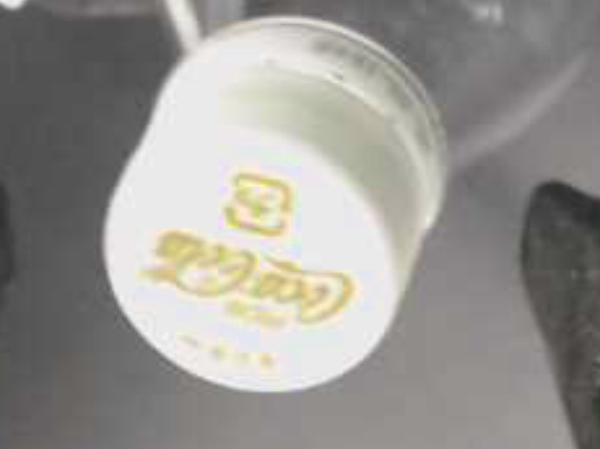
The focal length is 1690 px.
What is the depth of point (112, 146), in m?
0.40
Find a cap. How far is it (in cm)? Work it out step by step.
Pixel: (279, 195)
Edges: (203, 378), (346, 30)
Size in pixels = √((346 − 203)² + (378 − 30)²) = 376 px
True size ≈ 4.0 cm
Distance = focal length × true size / size in pixels = 1690 × 4.0 / 376 = 18.0 cm
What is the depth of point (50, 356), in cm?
43.4
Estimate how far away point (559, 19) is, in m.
0.23
